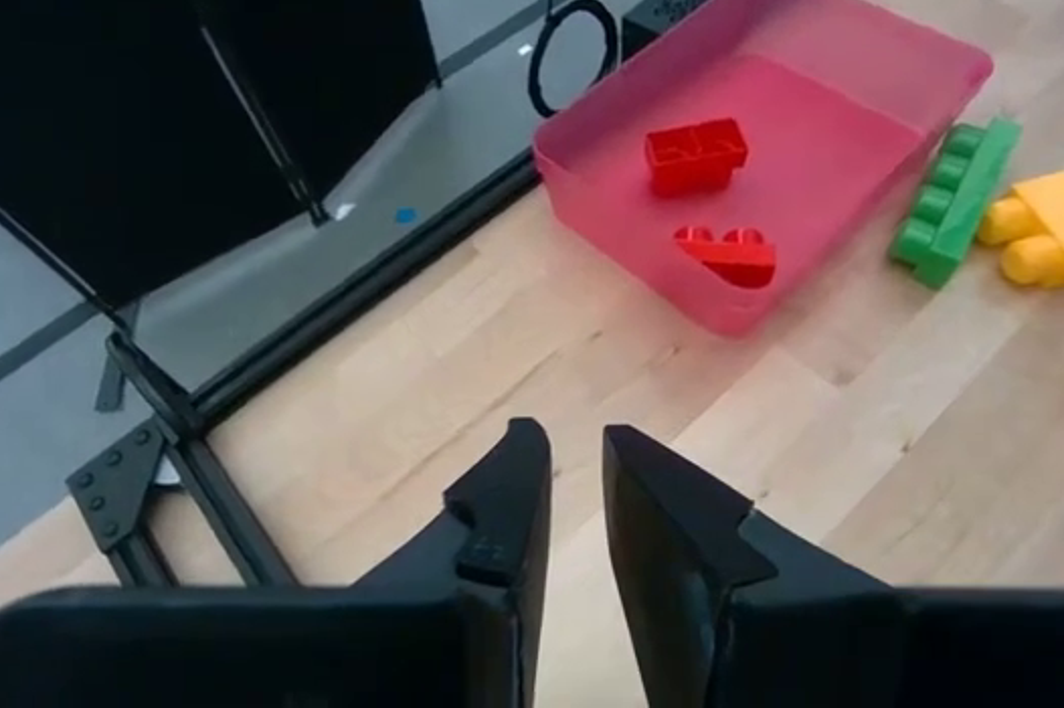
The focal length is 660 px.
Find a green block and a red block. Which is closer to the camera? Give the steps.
Green block: pixel (953, 201), depth ≈ 40.5 cm
Red block: pixel (696, 154), depth ≈ 44.8 cm
Compare the depths: 40.5 < 44.8
Closer to the camera: green block
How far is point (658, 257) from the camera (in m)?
0.40
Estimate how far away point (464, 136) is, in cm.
184.2
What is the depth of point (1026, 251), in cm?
38.0
